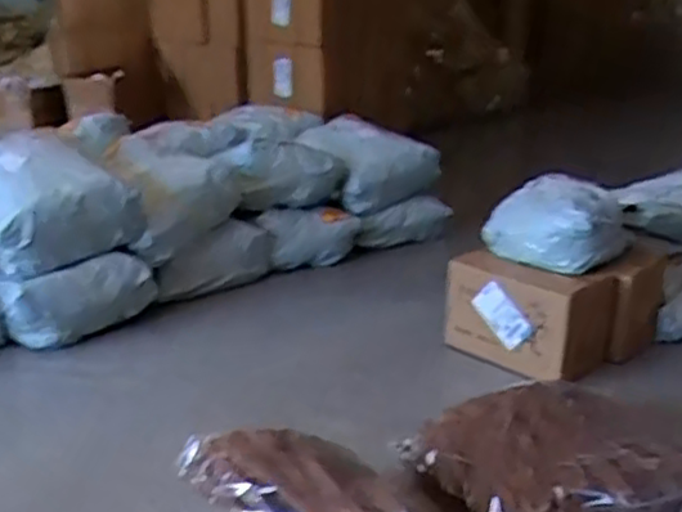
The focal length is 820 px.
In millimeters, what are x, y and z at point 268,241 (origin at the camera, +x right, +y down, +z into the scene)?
(-181, -36, 2042)

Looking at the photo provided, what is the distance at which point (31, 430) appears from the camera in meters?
1.420

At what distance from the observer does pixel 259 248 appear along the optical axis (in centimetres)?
202.8

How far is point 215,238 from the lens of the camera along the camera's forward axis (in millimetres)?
1980

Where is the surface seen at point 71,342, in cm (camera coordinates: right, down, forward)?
(-56.4, 18.2, 170.5)

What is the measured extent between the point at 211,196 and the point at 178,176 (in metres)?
0.088

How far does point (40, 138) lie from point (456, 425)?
114.5 centimetres

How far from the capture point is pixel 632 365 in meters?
1.606

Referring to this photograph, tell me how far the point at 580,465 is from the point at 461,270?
64.6 centimetres

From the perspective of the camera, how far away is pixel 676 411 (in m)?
1.290

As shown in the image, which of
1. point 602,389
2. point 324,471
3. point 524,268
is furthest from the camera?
point 524,268

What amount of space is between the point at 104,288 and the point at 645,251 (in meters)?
1.148

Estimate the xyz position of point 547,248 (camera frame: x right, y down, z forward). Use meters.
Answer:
(0.401, -0.013, 1.589)

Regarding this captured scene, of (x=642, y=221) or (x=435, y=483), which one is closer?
(x=435, y=483)

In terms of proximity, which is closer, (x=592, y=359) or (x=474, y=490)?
(x=474, y=490)

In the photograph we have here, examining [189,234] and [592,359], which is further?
[189,234]

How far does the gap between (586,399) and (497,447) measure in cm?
14.9

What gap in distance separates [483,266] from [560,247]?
152 millimetres

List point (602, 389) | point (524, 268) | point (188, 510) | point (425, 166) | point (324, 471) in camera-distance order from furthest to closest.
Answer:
point (425, 166)
point (524, 268)
point (602, 389)
point (188, 510)
point (324, 471)

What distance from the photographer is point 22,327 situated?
1.639 m

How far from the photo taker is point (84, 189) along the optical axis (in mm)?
1660

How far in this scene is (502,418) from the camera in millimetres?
1184

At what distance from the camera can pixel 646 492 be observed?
1.012m
